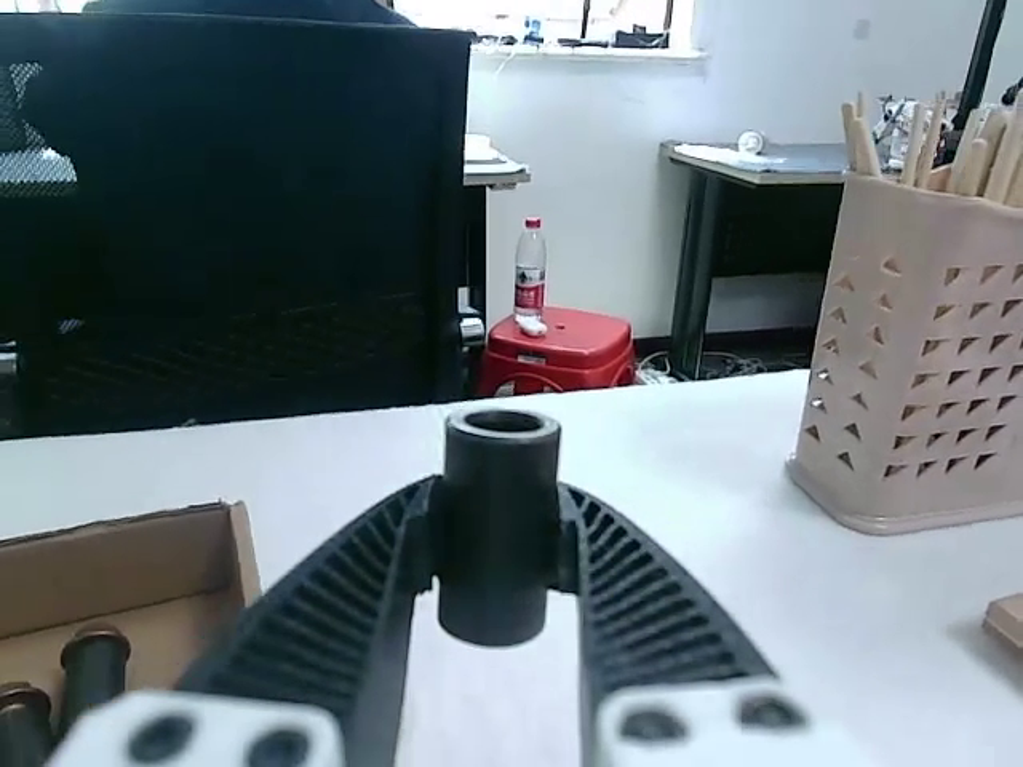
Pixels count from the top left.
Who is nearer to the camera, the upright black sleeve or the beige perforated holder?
upright black sleeve
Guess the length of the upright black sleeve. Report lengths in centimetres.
4.0
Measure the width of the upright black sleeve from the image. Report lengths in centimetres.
2.0
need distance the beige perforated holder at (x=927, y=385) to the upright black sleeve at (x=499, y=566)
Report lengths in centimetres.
25.0
